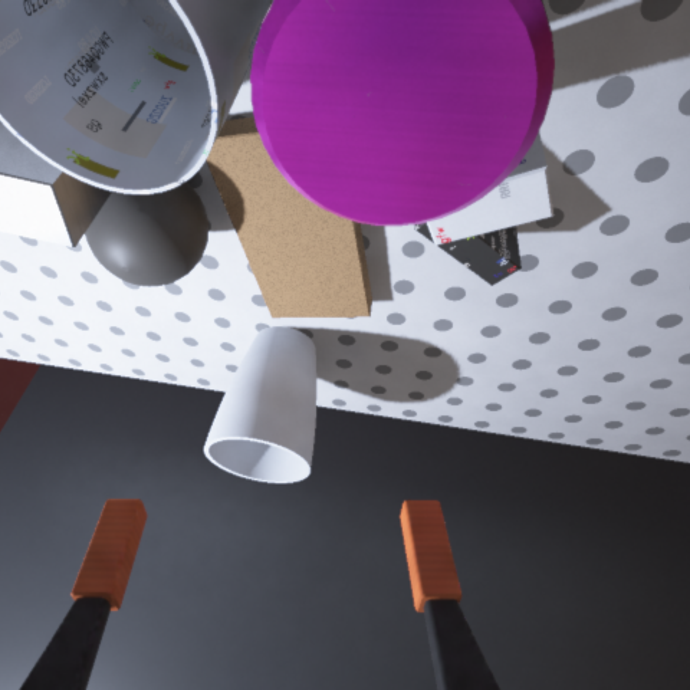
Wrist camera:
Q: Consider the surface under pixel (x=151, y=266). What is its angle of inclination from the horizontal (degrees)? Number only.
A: 24
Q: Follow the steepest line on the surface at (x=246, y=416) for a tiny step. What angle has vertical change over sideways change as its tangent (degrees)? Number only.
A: 87
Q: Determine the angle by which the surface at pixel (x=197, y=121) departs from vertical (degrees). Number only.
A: 1
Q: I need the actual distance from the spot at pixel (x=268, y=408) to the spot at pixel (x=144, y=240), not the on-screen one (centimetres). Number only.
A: 13.7
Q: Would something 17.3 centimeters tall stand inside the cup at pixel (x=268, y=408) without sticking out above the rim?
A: No.
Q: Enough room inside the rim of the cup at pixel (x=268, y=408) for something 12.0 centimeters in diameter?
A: No.
